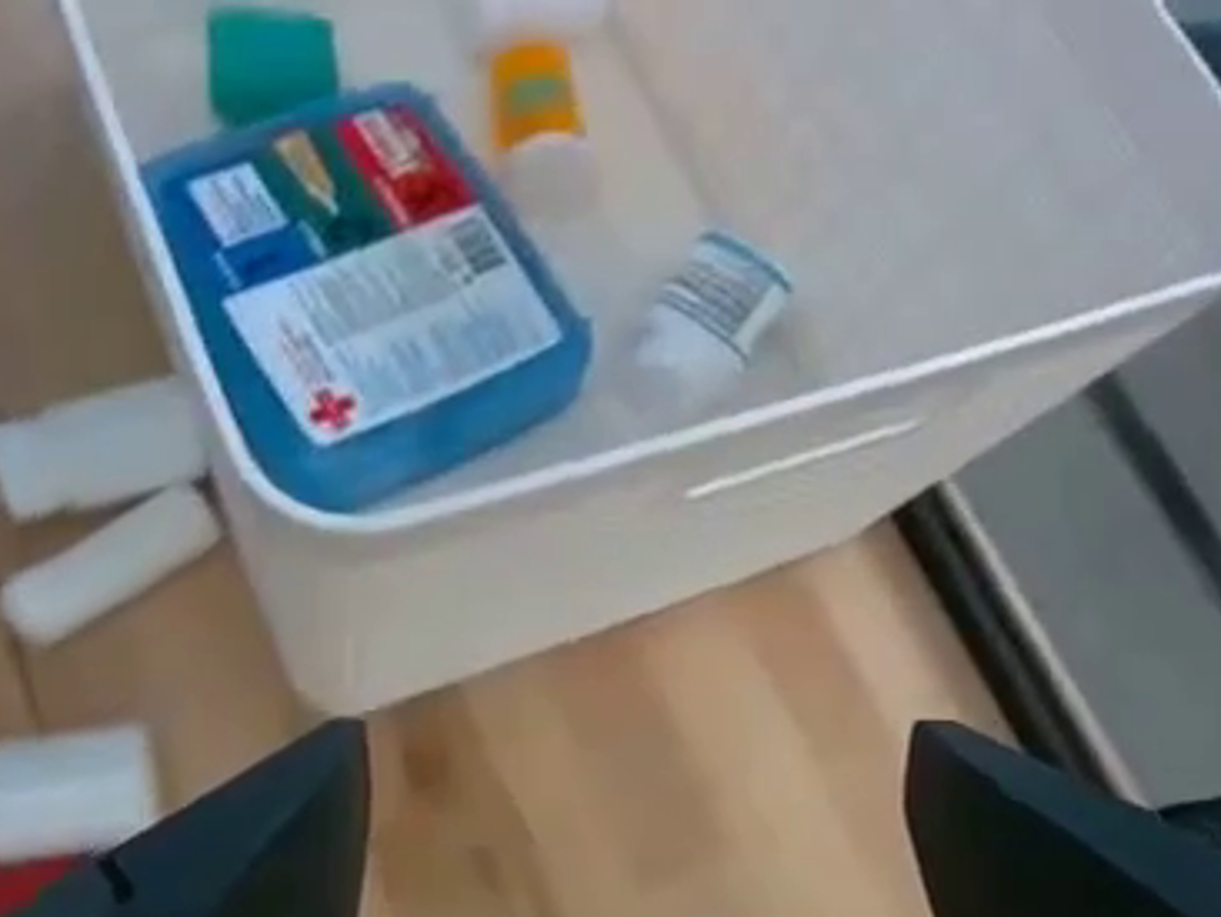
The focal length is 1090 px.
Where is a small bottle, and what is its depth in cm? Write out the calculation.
Position in the image: (712, 298)
Edge pixels: (661, 286), (753, 347)
Span in pixels = sqrt((753 - 661)^2 + (347 - 286)^2) = 110 px
Real span ≈ 4.5 cm
Distance from the camera = focal length * real span / span in pixels = 1090 * 4.5 / 110 = 44.6 cm
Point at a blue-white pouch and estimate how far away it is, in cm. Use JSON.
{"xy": [365, 285], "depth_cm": 40.4}
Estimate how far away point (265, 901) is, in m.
0.076
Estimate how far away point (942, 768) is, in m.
0.100
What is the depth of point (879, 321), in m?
0.440
